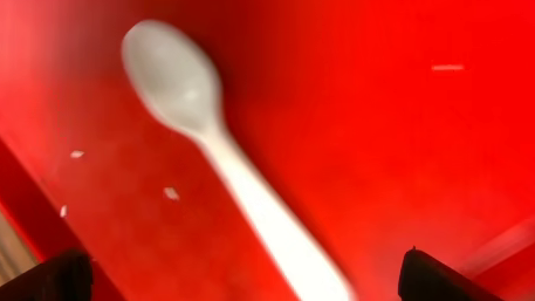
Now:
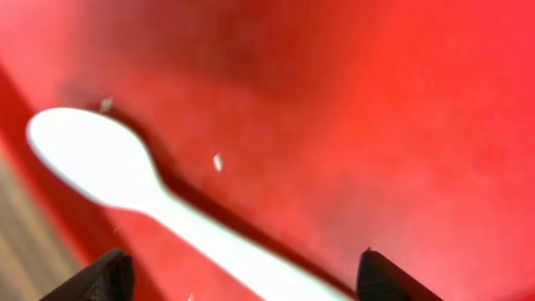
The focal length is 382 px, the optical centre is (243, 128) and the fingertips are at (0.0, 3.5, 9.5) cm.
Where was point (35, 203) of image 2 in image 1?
[22, 244]
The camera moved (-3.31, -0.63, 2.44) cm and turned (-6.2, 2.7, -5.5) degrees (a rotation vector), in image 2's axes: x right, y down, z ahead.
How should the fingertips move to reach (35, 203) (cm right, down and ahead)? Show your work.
Same point in image 1: (22, 244)
Lens distortion: small
Corrected for the turn = (22, 244) rotated by (6.2, -2.7, 5.5) degrees = (-5, 180)
Parallax in x = -5 − 35 = -40 px
Pixels from centre = -5 − 243 = -248 px
Depth = (focal length × move right − pixels from centre × move ahead) ÷ parallax = (382 × (-3.31) − (-248) × 2.44) ÷ (-40) = (-1264.42 − (-605.12)) ÷ (-40) = -659.3 ÷ (-40) = 16.5 cm
Right of the camera = (x − centre x) × depth ÷ focal length = (35 − 243) × 16.5 ÷ 382 = -9.0 cm
Down from the camera = (y − centre y) × depth ÷ focal length = (203 − 128) × 16.5 ÷ 382 = 3.2 cm
Offset = (right, down, depth) − fingertips = (-9.0, 3.2, 16.5) − (0.0, 3.5, 9.5) = (-9.0, -0.3, 7.0) cm
Between the fingers? no
